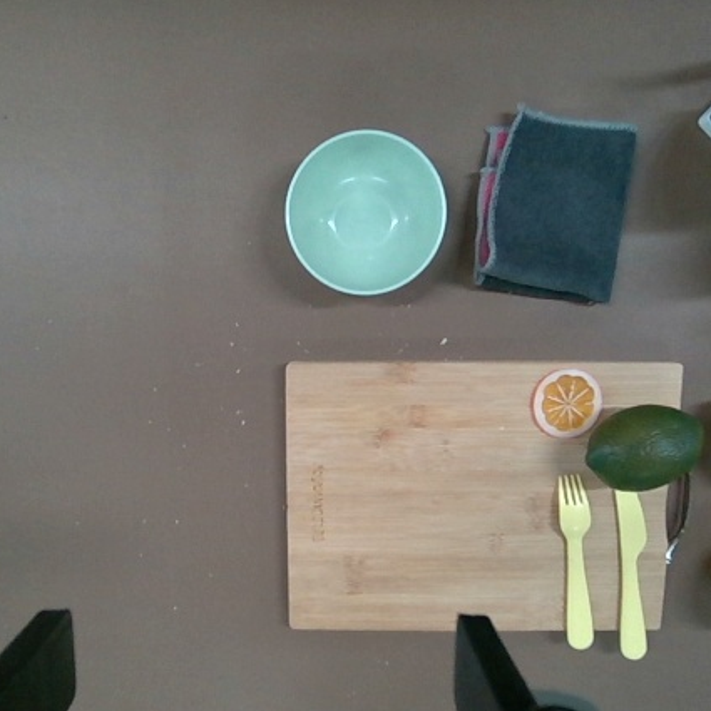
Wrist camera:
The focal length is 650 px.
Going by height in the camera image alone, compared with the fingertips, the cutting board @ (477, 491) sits higher.
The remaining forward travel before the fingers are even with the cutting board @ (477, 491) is 37.9 centimeters.
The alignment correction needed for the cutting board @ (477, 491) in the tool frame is 15.3 centimeters to the right and 6.7 centimeters down.
